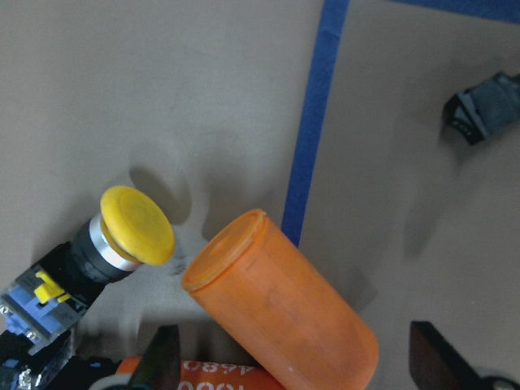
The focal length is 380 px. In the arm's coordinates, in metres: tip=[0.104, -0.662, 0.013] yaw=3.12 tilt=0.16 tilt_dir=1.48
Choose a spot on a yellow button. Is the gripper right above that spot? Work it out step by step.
Yellow button: at (140, 227)
Spot straight below the gripper: (291, 331)
Offset right in the picture ≈ -0.060 m
Offset up in the picture ≈ 0.048 m
Picture right, in the arm's axes = (cos(yaw), sin(yaw)) = (cos(3.12), sin(3.12)) = (-1.000, 0.022)
Picture up, in the arm's axes = (-sin(yaw), cos(yaw)) = (-0.022, -1.000)
Move = offset right * picture right + offset up * picture up = -0.060 * (-1.000, 0.022) + 0.048 * (-0.022, -1.000) = (0.059, -0.049) m
Goal = tip + move = (0.104, -0.662) + (0.059, -0.049) = (0.163, -0.711) m
Distance to move = sqrt(0.059^2 + (-0.049)^2) = 0.077 m
Lined up (within 0.02 m)? 0.077 >= 0.02, so no
